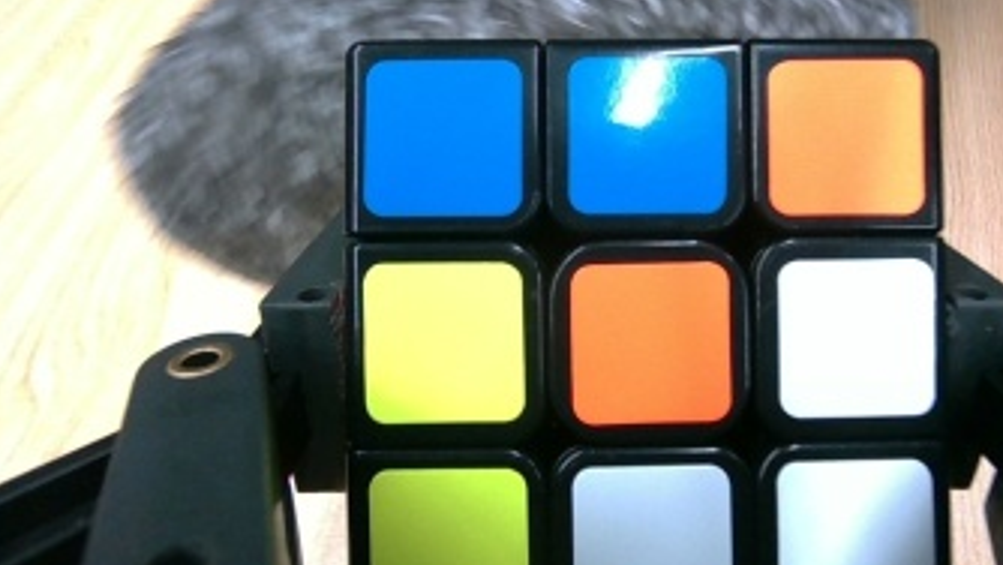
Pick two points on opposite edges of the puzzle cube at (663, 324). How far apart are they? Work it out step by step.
Actual size ≈ 6.4 cm
Endpoints: (346, 327), (941, 323)
Apparent size = sqrt((941 - 346)^2 + (327 - 323)^2) = 595 px
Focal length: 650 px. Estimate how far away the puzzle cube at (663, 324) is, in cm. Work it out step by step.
Depth = focal length * actual size / apparent size = 650 * 6.4 / 595 = 7.0 cm
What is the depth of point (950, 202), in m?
0.187
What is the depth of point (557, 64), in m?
0.068
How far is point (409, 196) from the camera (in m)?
0.070
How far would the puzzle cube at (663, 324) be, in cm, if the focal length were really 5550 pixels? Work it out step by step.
Depth = focal length * actual size / apparent size = 5550 * 6.4 / 595 = 59.7 cm
